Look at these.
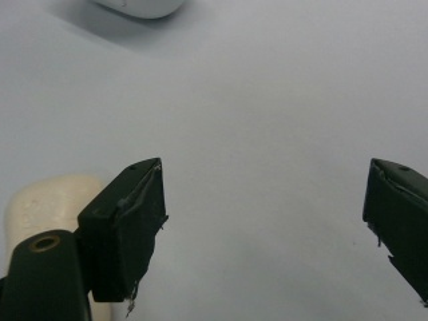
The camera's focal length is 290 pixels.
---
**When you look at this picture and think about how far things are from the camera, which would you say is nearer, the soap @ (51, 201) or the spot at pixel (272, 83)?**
soap @ (51, 201)

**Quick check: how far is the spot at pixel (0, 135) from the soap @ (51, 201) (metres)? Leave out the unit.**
0.104

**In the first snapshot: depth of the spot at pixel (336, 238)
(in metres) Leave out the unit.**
0.158

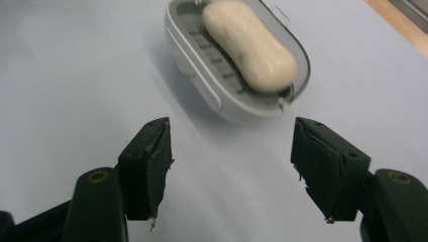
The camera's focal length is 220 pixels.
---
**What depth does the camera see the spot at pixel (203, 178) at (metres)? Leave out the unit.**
0.186

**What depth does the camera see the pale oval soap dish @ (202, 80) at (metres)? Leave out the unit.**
0.154

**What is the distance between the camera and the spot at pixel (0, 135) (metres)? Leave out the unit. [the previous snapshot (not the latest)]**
0.222

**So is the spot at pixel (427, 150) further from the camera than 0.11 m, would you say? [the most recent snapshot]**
yes

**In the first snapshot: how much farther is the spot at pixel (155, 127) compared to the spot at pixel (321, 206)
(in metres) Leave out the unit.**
0.043

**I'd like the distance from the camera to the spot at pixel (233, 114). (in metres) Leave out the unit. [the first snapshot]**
0.211

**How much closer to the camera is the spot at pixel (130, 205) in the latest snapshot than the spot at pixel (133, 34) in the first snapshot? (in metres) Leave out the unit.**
0.199

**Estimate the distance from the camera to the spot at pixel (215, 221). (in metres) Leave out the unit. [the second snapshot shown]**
0.175

